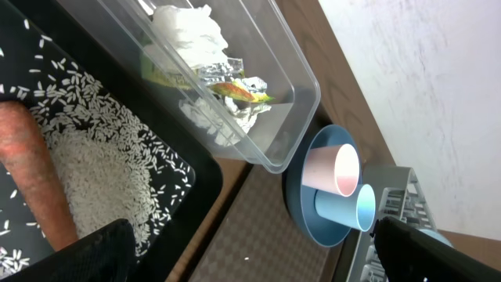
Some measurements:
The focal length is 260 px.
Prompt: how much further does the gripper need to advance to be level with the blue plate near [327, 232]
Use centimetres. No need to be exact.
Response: 26 centimetres

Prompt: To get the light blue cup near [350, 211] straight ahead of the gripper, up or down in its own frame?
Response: down

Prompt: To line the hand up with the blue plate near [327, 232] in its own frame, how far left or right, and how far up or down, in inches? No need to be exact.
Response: 5 inches to the right / 10 inches down

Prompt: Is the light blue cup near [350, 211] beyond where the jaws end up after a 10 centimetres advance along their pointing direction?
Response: yes

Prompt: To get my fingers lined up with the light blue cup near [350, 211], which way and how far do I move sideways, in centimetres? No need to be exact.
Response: 15 centimetres to the right

